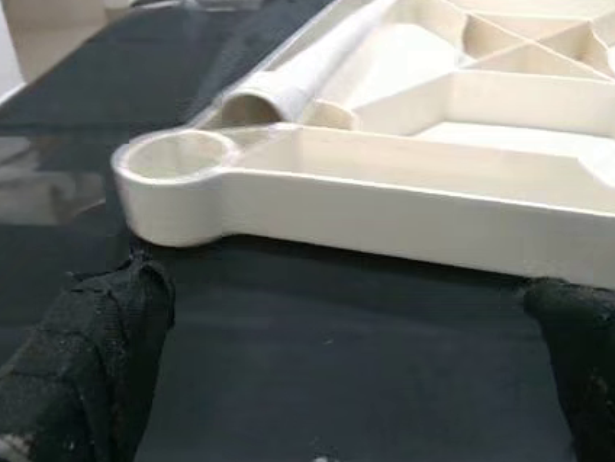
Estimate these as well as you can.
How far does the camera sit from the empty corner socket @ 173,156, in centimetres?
28.5
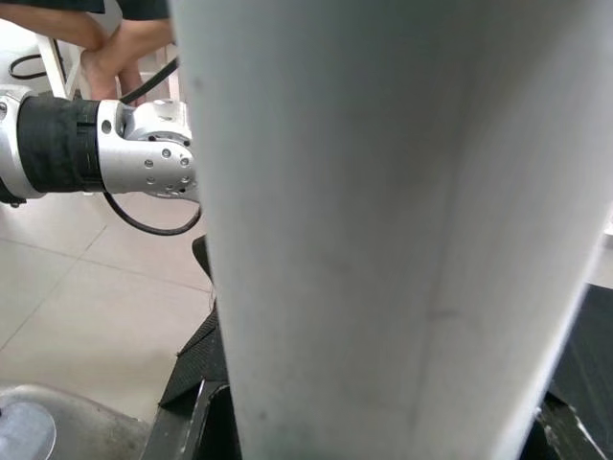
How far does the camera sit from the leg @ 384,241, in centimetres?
4.8
